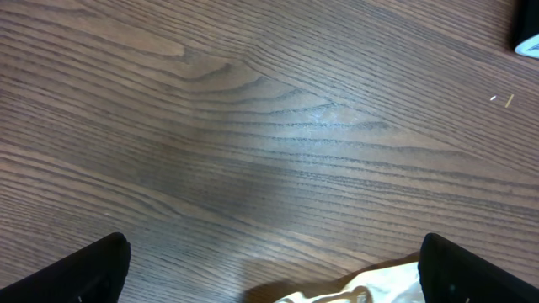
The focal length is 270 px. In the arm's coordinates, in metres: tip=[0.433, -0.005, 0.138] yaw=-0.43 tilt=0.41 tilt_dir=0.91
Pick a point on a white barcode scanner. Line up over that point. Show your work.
White barcode scanner: pixel (526, 43)
Spot straight below the gripper: (253, 181)
Error right in the image ~ 0.232 m
Error up in the image ~ 0.121 m
Image right, in the arm's axes = (cos(yaw), sin(yaw)) = (cos(-0.43), sin(-0.43)) = (0.909, -0.417)
Image up, in the arm's axes = (-sin(yaw), cos(yaw)) = (0.417, 0.909)
Move = error right * image right + error up * image up = 0.232 * (0.909, -0.417) + 0.121 * (0.417, 0.909) = (0.261, 0.013) m
New position = tip + move = (0.433, -0.005) + (0.261, 0.013) = (0.694, 0.008) m
Distance to move = sqrt(0.261**2 + 0.013**2) = 0.261 m
Lined up already (within 0.02 m)? 0.261 >= 0.02, so no
